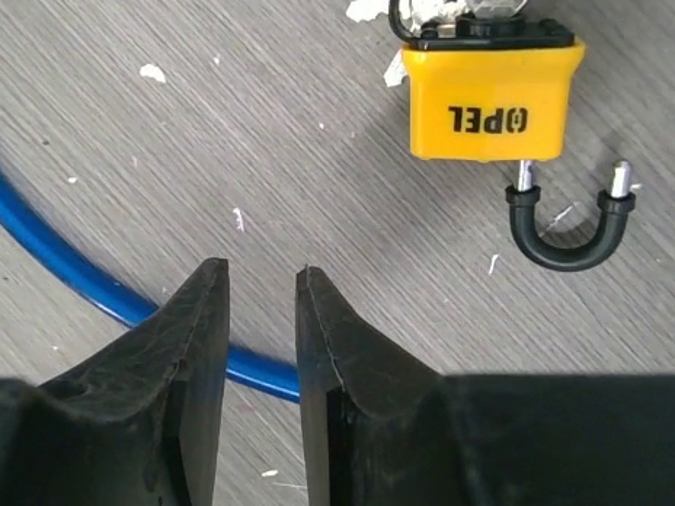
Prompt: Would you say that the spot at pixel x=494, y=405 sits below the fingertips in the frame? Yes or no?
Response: Yes.

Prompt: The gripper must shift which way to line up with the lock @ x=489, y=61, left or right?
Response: right

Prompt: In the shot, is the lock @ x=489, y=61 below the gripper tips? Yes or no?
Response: No.

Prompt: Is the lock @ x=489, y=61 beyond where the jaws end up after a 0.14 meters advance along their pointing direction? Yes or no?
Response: No.

